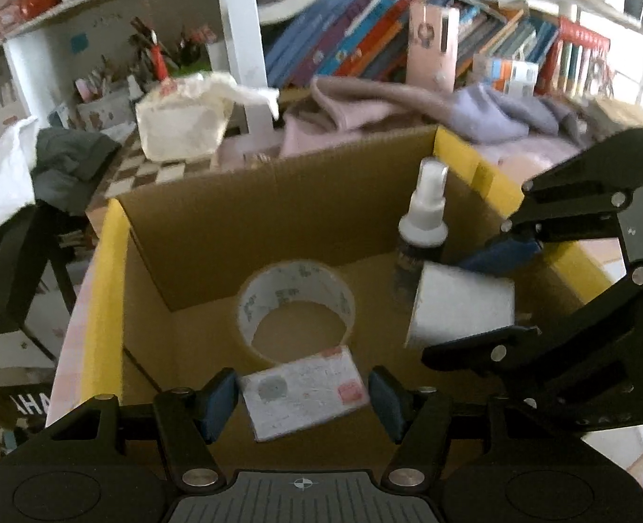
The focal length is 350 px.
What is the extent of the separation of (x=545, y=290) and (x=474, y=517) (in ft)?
0.54

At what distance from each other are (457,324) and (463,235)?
10.9 centimetres

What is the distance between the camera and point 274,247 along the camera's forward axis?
0.849 ft

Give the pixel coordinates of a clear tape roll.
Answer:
[297,310]

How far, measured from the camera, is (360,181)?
244 mm

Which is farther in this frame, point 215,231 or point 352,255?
point 352,255

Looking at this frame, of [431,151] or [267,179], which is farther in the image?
[431,151]

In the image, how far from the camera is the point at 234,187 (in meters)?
0.22

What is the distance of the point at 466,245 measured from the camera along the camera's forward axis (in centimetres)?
23.8

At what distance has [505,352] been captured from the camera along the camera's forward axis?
116 mm

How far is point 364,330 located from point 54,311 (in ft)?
3.05

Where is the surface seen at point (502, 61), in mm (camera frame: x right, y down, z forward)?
(331, -370, 502)

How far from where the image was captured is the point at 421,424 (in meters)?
0.08

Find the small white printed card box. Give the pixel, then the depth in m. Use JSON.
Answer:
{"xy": [306, 398], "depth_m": 0.138}

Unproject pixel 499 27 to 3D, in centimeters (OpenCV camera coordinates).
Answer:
(35.0, -46.3, 50.9)

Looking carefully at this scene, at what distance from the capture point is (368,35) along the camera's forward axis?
512mm

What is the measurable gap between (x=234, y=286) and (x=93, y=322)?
0.500ft

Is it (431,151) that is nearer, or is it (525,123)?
(431,151)

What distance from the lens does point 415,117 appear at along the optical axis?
0.47 meters
